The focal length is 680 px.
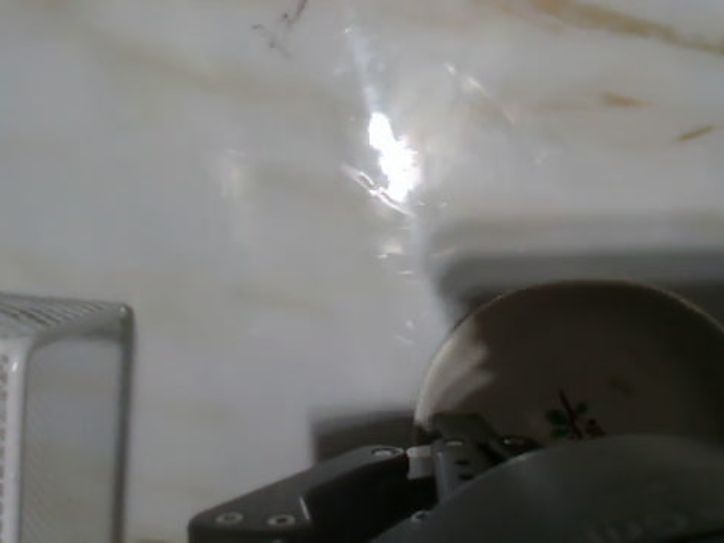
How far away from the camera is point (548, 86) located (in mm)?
215

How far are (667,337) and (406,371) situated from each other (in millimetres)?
80

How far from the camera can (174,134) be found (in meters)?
0.228

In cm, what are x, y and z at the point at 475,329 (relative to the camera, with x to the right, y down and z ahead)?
(3.6, 1.8, 21.5)

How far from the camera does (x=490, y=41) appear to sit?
215 mm

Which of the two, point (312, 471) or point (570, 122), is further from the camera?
point (570, 122)

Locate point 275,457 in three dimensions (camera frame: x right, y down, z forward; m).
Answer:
(-0.030, 0.064, 0.234)

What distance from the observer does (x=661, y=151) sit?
21.3cm

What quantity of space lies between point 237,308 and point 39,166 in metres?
0.084

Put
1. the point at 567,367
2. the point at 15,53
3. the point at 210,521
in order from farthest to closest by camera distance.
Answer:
the point at 15,53 → the point at 567,367 → the point at 210,521

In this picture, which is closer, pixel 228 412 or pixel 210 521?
pixel 210 521

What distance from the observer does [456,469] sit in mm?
122

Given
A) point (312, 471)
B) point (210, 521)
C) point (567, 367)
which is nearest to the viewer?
point (210, 521)

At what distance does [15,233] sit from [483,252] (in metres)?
0.161

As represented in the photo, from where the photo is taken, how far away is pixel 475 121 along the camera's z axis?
0.218 meters

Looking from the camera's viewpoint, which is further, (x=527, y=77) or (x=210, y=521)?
(x=527, y=77)

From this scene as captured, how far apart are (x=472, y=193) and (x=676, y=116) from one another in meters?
0.065

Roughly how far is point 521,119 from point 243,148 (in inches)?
3.55

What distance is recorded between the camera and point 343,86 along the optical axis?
0.724ft

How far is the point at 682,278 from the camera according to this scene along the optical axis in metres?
0.209

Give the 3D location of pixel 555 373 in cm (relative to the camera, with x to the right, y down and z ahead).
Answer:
(5.9, 3.1, 21.0)

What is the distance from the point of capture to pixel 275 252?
8.96 inches
